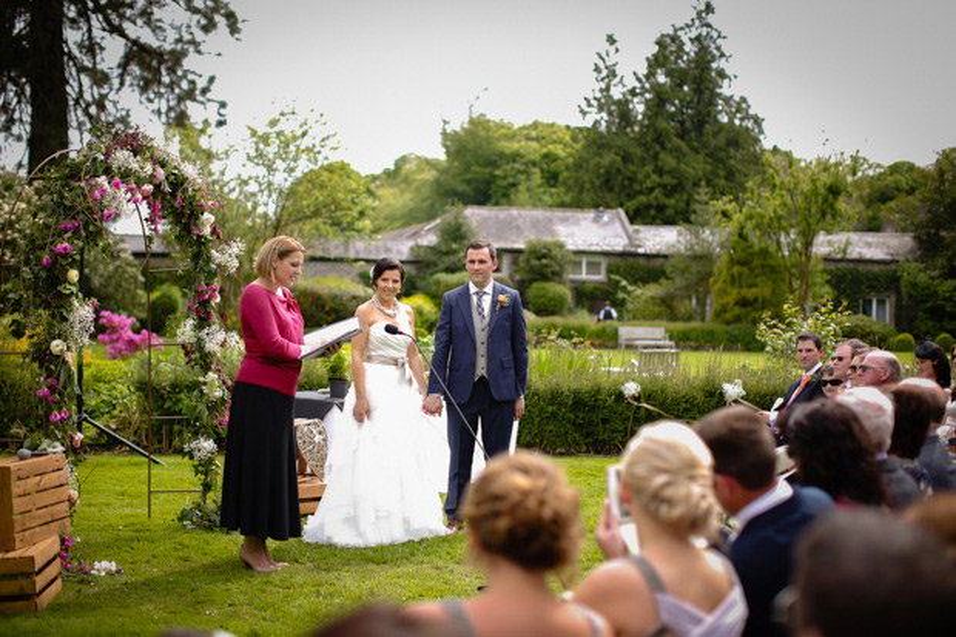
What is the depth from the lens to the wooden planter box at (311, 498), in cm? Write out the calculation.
Edges: (307, 475), (307, 516)
Real span parallel to the image plane ≈ 38.0 cm
Span in pixels = 516 − 475 = 41 px
Focal length ≈ 830 px
Distance from the camera = focal length × real span ÷ span in pixels = 830 × 38.0 ÷ 41 = 769.3 cm
